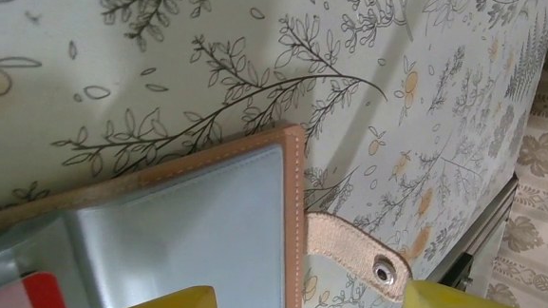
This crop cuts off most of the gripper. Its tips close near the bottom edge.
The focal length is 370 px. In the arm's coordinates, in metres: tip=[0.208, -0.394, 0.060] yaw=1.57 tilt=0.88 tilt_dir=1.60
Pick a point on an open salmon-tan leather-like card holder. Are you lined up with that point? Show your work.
Open salmon-tan leather-like card holder: pixel (292, 222)
Where the gripper would land if lowered vertically: (225, 250)
Offset right in the picture ≈ 0.033 m
Offset up in the picture ≈ -0.007 m (as if seen from straight overhead; perspective puts the point's pixel above the landing spot)
Picture right, in the arm's axes = (cos(yaw), sin(yaw)) = (cos(1.57), sin(1.57)) = (0.001, 1.000)
Picture up, in the arm's axes = (-sin(yaw), cos(yaw)) = (-1.000, 0.001)
Move = offset right * picture right + offset up * picture up = 0.033 * (0.001, 1.000) + (-0.007) * (-1.000, 0.001) = (0.007, 0.033) m
Goal = tip + move = (0.208, -0.394) + (0.007, 0.033) = (0.215, -0.361) m
Length of the move = sqrt(0.007^2 + 0.033^2) = 0.034 m
Lined up (within 0.02 m)? 0.034 >= 0.02, so no
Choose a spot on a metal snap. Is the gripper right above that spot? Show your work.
Metal snap: pixel (384, 271)
Where the gripper would land if lowered vertically: (225, 250)
Offset right in the picture ≈ 0.045 m
Offset up in the picture ≈ -0.021 m
Picture right, in the arm's axes = (cos(yaw), sin(yaw)) = (cos(1.57), sin(1.57)) = (0.001, 1.000)
Picture up, in the arm's axes = (-sin(yaw), cos(yaw)) = (-1.000, 0.001)
Move = offset right * picture right + offset up * picture up = 0.045 * (0.001, 1.000) + (-0.021) * (-1.000, 0.001) = (0.021, 0.045) m
Goal = tip + move = (0.208, -0.394) + (0.021, 0.045) = (0.229, -0.349) m
Length of the move = sqrt(0.021^2 + 0.045^2) = 0.050 m
Lined up (within 0.02 m)? 0.050 >= 0.02, so no
